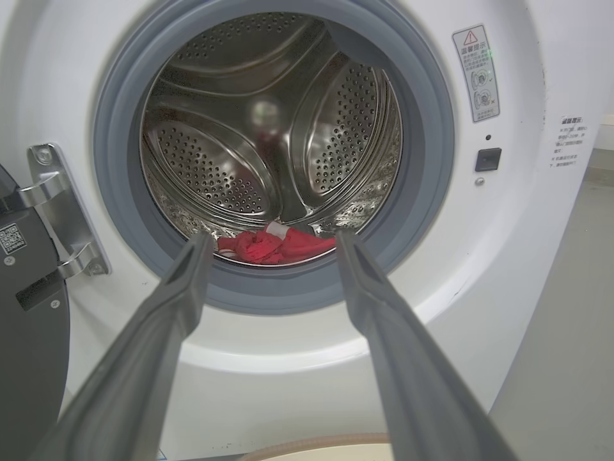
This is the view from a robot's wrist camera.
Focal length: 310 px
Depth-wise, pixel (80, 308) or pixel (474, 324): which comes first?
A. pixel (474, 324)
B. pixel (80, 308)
B
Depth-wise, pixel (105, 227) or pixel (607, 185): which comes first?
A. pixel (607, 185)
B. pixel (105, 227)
B
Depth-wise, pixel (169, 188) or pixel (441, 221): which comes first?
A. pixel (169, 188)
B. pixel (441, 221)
B
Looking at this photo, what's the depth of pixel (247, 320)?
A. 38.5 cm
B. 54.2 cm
A
